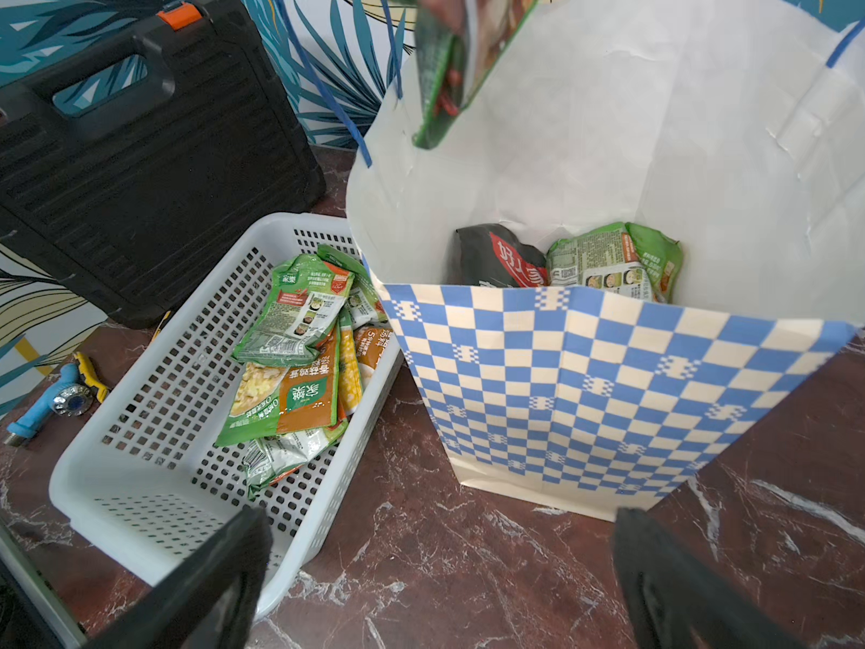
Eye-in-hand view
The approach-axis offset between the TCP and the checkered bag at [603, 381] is 7.1 cm.
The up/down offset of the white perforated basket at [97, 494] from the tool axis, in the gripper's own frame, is 19.7 cm down.
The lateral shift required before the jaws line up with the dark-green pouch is 5.7 cm to the right.
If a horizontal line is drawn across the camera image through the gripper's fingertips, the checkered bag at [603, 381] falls above it.
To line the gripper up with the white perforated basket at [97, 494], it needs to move 31.7 cm to the left.
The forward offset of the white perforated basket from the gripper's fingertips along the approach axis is 16.8 cm.
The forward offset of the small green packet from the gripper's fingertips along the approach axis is 29.3 cm.
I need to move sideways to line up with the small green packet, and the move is 17.5 cm to the right.
